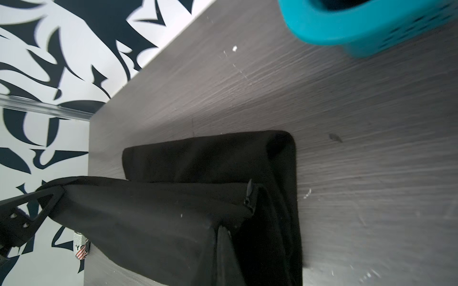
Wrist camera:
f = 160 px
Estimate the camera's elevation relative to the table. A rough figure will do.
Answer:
It's 195 mm up.
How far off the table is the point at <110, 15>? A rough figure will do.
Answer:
It's 95 mm up.
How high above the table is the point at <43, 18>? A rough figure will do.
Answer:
Its height is 178 mm.
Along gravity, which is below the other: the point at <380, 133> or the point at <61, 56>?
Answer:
It's the point at <380, 133>.
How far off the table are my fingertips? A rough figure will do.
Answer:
I'd estimate 116 mm.
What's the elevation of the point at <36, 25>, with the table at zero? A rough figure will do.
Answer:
It's 185 mm up.
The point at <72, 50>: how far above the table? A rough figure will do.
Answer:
Its height is 123 mm.
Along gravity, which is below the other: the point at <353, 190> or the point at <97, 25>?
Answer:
It's the point at <353, 190>.
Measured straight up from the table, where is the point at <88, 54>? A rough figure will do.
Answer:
It's 94 mm up.
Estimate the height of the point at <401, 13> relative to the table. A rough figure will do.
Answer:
Its height is 105 mm.
